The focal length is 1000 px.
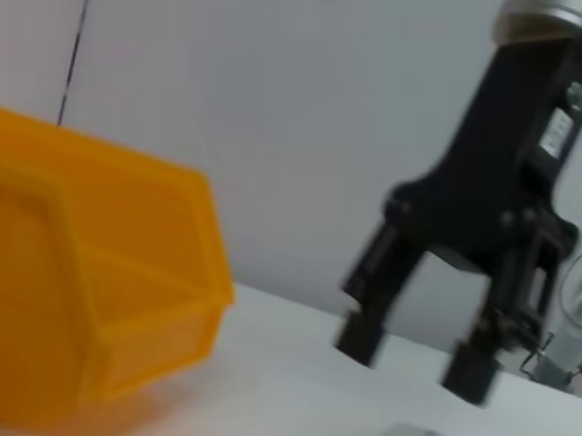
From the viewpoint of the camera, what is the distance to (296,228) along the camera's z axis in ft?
2.806

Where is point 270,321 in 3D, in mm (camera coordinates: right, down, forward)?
(-15, 77, 748)

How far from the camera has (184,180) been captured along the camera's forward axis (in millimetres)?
540

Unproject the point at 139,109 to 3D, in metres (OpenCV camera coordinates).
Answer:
(-0.130, -0.093, 0.865)

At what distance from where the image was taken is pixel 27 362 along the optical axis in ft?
1.436

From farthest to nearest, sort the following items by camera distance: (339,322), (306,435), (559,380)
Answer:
(559,380)
(339,322)
(306,435)

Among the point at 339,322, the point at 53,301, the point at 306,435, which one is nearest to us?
the point at 53,301

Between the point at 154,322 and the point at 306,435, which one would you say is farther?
the point at 306,435

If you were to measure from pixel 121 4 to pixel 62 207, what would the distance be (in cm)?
47.2

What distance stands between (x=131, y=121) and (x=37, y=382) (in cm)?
45.8

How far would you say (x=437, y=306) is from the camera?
0.845 metres

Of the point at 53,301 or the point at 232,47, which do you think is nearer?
the point at 53,301

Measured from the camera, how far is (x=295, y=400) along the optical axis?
0.590m

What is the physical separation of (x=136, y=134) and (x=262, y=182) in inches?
4.61

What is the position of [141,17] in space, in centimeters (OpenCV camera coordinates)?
(-12.6, -17.0, 85.2)

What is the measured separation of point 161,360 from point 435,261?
0.399 meters

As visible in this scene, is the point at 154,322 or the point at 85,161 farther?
the point at 85,161

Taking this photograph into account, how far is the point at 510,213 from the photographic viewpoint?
42.3 centimetres

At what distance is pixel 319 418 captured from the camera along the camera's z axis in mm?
573

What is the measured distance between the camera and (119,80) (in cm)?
86.3

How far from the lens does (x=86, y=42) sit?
2.828 ft

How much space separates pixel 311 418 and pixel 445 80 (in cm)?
35.5

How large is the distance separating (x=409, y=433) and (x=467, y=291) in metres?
0.275
